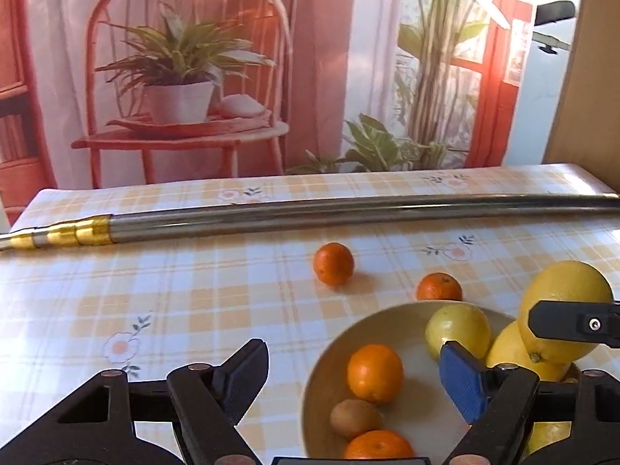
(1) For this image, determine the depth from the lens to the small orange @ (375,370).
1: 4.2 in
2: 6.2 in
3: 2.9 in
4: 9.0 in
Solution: 4
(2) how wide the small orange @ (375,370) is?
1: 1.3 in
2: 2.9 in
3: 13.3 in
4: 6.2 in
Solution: 1
